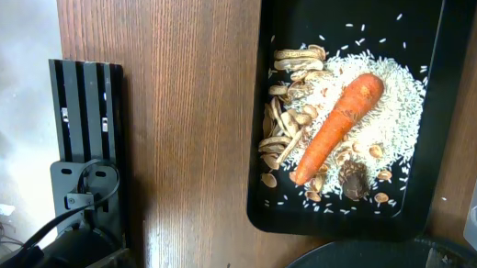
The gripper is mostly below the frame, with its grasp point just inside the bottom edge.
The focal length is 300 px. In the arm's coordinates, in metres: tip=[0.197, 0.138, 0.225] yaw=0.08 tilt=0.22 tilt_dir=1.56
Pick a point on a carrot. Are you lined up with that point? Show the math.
Carrot: at (363, 92)
Spot straight below the gripper: (279, 139)
Offset right in the image ≈ 0.082 m
Offset up in the image ≈ 0.052 m
Image right, in the arm's axes = (cos(yaw), sin(yaw)) = (cos(0.08), sin(0.08)) = (0.997, 0.080)
Image up, in the arm's axes = (-sin(yaw), cos(yaw)) = (-0.080, 0.997)
Move = offset right · image right + offset up · image up = 0.082 · (0.997, 0.080) + 0.052 · (-0.080, 0.997) = (0.078, 0.058) m
New position = tip + move = (0.197, 0.138) + (0.078, 0.058) = (0.275, 0.196) m
Distance to move = √(0.078² + 0.058²) = 0.097 m
Lined up (within 0.02 m)? 0.097 ≥ 0.02, so no
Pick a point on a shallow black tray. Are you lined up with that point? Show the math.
Shallow black tray: at (302, 16)
Spot straight below the gripper: (279, 139)
Offset right in the image ≈ 0.023 m
Offset up in the image ≈ 0.126 m
Image right, in the arm's axes = (cos(yaw), sin(yaw)) = (cos(0.08), sin(0.08)) = (0.997, 0.080)
Image up, in the arm's axes = (-sin(yaw), cos(yaw)) = (-0.080, 0.997)
Move = offset right · image right + offset up · image up = 0.023 · (0.997, 0.080) + 0.126 · (-0.080, 0.997) = (0.013, 0.127) m
New position = tip + move = (0.197, 0.138) + (0.013, 0.127) = (0.210, 0.265) m
Distance to move = √(0.013² + 0.127²) = 0.128 m
Lined up (within 0.02 m)? 0.128 ≥ 0.02, so no
